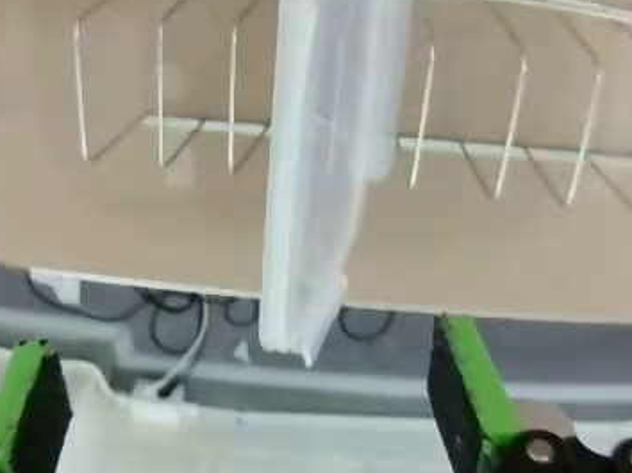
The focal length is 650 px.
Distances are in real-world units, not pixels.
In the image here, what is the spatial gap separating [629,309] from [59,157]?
1.311ft

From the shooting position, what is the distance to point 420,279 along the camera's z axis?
419mm

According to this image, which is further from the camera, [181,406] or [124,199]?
[181,406]

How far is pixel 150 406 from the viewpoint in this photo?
168.0 cm

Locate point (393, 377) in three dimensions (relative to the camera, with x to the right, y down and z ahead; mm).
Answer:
(210, 378, 1707)

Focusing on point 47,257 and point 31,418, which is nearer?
point 31,418

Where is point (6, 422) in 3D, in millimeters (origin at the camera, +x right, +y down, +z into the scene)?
(-54, 33, 102)

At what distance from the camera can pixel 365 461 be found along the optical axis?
1.566m

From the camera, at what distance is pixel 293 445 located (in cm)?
160.5

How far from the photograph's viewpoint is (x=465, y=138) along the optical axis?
1.210 ft

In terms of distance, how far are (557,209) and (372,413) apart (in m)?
1.417

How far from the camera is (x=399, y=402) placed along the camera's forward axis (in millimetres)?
1711

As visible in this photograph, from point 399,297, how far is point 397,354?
127.9 cm

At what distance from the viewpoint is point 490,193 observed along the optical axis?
384 mm

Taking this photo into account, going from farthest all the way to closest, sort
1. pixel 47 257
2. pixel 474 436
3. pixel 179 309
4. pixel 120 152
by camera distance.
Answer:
pixel 179 309
pixel 47 257
pixel 120 152
pixel 474 436

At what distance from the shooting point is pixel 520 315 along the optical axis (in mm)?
425

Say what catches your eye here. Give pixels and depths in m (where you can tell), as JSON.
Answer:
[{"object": "rack", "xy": [548, 143], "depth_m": 0.366}, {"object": "spare lid", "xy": [332, 102]}]

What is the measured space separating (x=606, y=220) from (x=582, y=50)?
0.364 ft
